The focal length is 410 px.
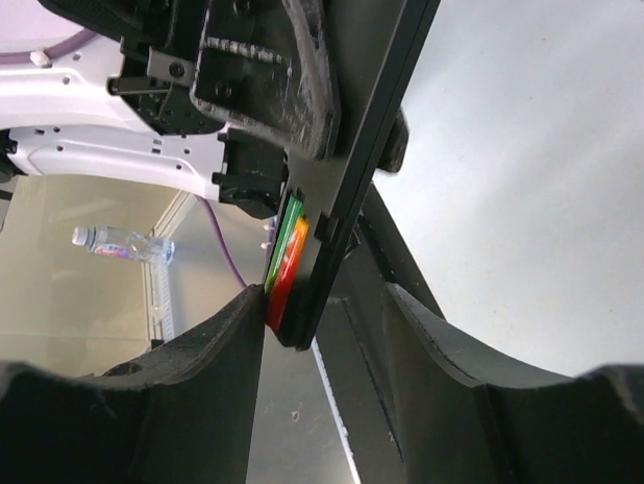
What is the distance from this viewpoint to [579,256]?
1.001 feet

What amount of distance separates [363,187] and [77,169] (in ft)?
1.259

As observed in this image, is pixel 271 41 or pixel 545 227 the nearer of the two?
pixel 271 41

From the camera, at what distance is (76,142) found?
1.278ft

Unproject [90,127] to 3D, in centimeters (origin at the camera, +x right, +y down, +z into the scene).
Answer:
(-22.3, -11.0, 39.3)

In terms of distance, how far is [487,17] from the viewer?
41.2 cm

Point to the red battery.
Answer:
[286, 273]

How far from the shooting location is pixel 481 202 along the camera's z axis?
37.5cm

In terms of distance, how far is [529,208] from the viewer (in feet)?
1.120

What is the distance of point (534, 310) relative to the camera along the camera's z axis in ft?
1.055

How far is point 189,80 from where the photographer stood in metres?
0.162

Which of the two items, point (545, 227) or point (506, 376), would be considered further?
point (545, 227)

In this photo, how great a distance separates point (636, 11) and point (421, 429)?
0.386m

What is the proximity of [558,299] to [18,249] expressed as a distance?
4.000 ft

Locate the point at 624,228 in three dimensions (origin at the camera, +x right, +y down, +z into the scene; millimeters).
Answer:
(218, -9, 287)

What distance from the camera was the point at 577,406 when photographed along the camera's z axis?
0.124ft

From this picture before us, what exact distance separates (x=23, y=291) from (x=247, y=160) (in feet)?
3.200

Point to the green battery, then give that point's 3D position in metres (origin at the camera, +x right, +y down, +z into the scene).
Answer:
[287,232], at (-0.012, -0.003, 0.137)

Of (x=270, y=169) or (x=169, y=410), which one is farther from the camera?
(x=270, y=169)
